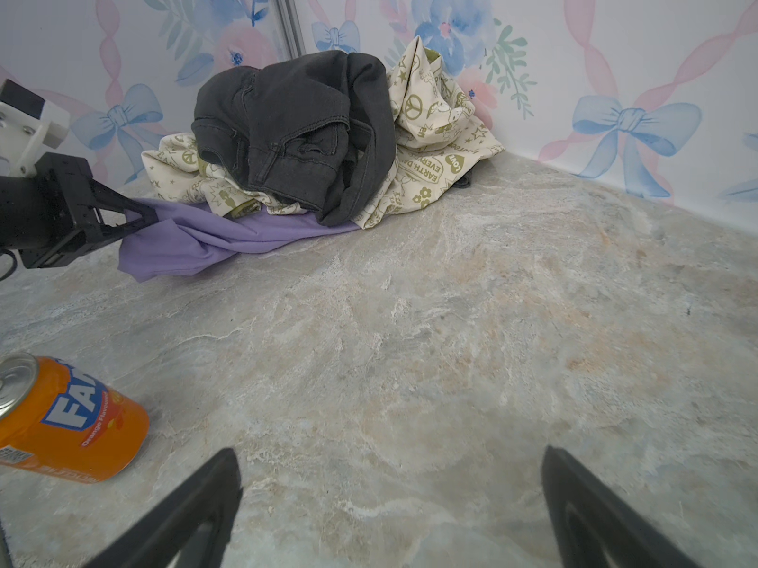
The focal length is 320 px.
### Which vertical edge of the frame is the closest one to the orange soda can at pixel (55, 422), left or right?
left

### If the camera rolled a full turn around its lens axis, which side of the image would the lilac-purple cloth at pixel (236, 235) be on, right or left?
left

